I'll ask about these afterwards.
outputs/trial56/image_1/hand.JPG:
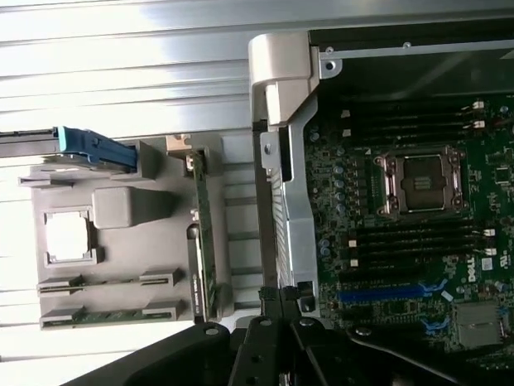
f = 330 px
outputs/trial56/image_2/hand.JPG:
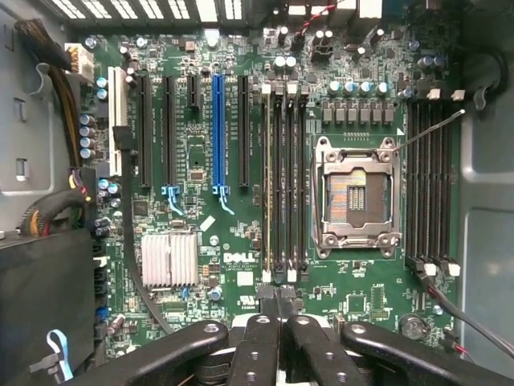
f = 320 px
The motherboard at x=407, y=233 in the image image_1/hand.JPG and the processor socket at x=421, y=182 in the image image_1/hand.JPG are 5.8 cm apart.
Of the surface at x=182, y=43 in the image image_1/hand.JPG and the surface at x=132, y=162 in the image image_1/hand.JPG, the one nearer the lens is the surface at x=132, y=162 in the image image_1/hand.JPG.
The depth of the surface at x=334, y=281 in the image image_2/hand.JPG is 27.3 cm.
